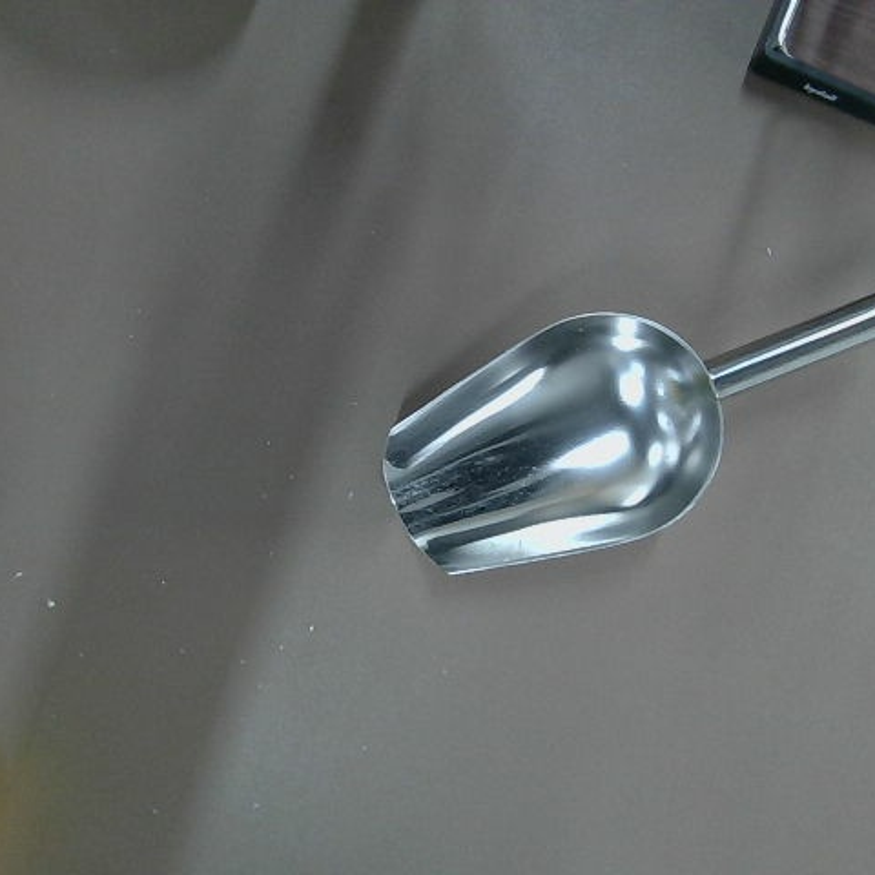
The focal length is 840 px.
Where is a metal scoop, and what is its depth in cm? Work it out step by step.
Position in the image: (578, 442)
Endpoints: (622, 315), (706, 482)
Span in pixels = √((706 - 622)² + (482 - 315)²) = 187 px
Actual span ≈ 8.0 cm
Distance from the camera = focal length × actual span / span in pixels = 840 × 8.0 / 187 = 35.9 cm
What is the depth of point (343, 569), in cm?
38.8
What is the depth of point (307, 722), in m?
0.390
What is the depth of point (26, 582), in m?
0.382
